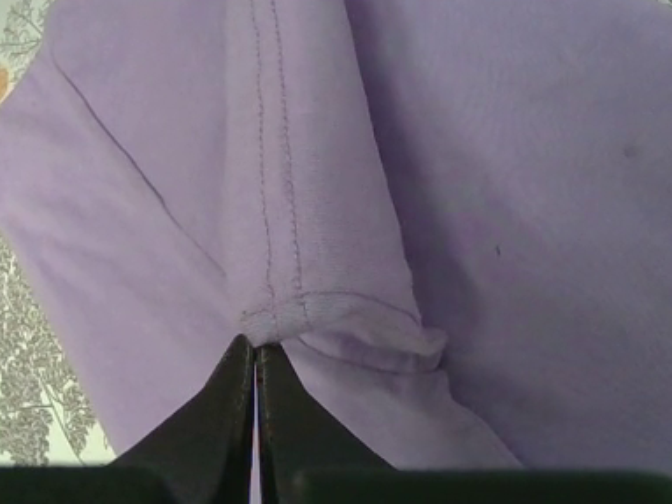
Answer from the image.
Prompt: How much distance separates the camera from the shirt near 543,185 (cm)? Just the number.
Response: 16.9

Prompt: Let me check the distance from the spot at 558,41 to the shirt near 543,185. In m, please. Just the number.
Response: 0.033

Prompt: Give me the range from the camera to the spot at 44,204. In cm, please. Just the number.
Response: 29.0

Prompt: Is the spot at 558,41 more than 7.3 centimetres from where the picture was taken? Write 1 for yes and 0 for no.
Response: 1

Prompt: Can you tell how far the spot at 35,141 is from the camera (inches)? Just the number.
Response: 11.5

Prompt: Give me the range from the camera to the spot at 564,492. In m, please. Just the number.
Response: 0.035

